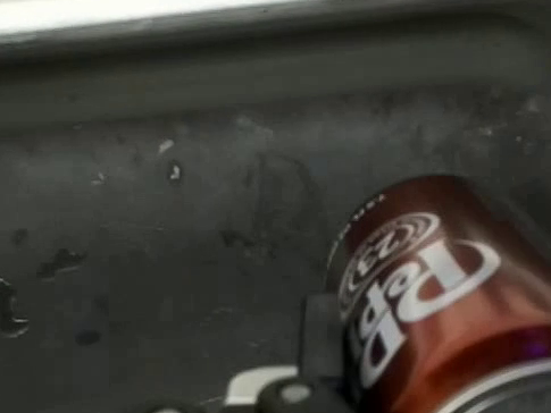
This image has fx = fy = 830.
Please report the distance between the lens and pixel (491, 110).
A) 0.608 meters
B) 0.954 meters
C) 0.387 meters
C) 0.387 meters
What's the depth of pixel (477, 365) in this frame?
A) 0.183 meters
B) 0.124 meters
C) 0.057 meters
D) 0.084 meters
B) 0.124 meters
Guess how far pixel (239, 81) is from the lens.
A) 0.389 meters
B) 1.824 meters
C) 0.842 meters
A) 0.389 meters
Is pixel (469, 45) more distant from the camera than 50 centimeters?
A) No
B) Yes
A) No
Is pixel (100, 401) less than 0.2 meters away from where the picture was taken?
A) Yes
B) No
B) No
